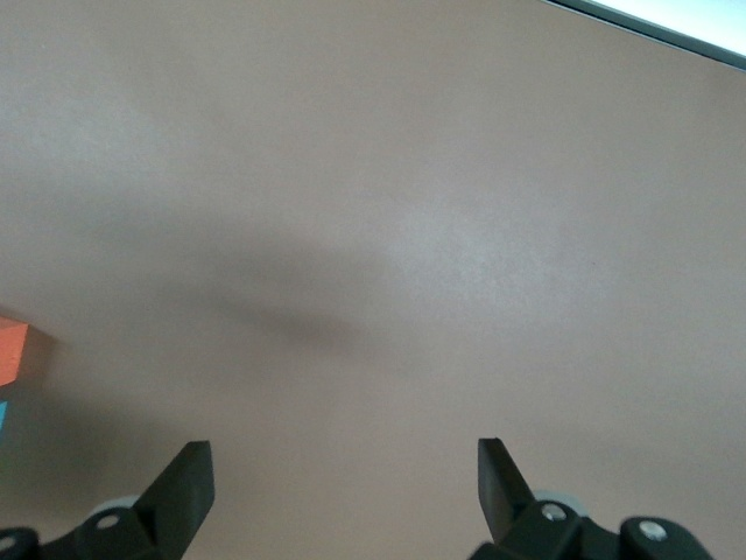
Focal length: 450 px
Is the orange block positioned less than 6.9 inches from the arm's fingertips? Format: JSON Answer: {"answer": false}
